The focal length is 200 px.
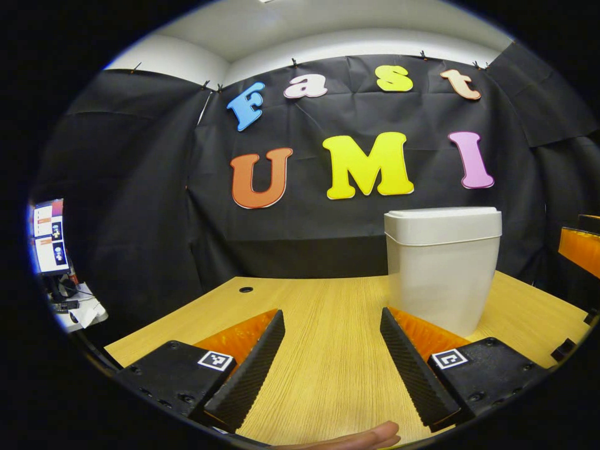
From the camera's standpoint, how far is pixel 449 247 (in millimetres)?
215

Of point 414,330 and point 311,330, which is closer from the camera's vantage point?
point 414,330

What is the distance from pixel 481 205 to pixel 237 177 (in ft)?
3.288

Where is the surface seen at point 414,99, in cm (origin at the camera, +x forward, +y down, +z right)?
(61.1, -64.8, 47.1)

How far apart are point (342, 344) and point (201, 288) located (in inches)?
30.70

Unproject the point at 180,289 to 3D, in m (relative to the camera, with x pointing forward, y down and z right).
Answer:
(0.747, 0.315, -0.558)

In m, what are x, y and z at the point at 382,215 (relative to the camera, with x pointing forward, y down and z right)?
(0.675, -0.041, 0.297)

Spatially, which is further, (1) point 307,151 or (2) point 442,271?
(1) point 307,151

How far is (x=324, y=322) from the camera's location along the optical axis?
405 mm

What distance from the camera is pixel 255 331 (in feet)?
0.361

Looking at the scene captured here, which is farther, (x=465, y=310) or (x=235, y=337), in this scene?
(x=465, y=310)

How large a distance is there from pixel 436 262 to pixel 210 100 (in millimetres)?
1318

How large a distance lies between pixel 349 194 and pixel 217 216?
558mm

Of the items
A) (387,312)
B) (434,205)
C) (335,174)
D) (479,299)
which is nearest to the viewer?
(387,312)

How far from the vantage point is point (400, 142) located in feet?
2.134

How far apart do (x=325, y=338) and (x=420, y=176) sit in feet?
2.234

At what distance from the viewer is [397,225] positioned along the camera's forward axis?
25.9 centimetres

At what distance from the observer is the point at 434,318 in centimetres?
23.5

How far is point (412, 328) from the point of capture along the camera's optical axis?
0.317 ft

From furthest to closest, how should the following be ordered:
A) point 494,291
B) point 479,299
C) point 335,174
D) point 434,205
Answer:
point 335,174, point 434,205, point 494,291, point 479,299

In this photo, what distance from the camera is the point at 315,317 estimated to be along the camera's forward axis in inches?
17.05

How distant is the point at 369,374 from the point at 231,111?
1.220 meters

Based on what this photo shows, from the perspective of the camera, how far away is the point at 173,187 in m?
0.780
